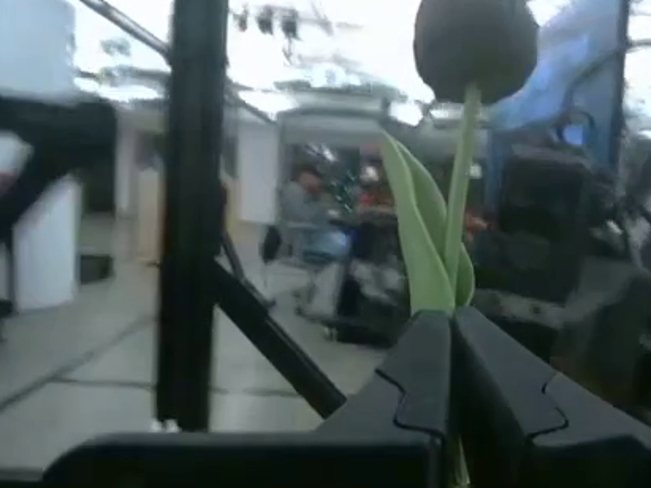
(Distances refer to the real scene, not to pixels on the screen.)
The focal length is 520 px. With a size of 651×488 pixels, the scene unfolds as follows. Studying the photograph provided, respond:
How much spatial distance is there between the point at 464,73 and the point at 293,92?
175.19 inches

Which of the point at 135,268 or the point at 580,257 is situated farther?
the point at 135,268

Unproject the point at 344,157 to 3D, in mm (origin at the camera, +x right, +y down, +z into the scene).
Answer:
(166, -701, 4185)

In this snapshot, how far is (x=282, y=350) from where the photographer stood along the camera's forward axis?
0.409 metres

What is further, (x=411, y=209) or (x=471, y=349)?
(x=411, y=209)

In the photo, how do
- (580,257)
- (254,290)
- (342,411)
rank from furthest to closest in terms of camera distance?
(254,290) → (580,257) → (342,411)

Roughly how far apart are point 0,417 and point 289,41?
3273 mm

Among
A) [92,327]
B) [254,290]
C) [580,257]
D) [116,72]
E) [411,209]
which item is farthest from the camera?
[116,72]

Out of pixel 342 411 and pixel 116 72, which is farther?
pixel 116 72

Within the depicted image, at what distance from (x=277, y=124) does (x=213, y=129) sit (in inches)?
164.15

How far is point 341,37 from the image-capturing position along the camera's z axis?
4.246 m

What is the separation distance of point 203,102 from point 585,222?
28.1 centimetres

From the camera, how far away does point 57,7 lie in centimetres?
382.2

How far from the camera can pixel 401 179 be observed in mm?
135

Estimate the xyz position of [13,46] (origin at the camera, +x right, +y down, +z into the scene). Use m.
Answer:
(-2.025, -1.298, 3.660)

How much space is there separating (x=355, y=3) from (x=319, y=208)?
169.7 centimetres

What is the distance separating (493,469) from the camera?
71 millimetres

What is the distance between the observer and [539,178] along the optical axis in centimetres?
24.9

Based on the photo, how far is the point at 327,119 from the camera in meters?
4.380

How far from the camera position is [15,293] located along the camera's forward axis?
362.0 cm

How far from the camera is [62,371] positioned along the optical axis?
2939mm

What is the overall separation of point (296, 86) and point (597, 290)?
4.407 m

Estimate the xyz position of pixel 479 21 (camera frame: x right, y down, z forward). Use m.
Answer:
(0.039, -0.057, 0.127)
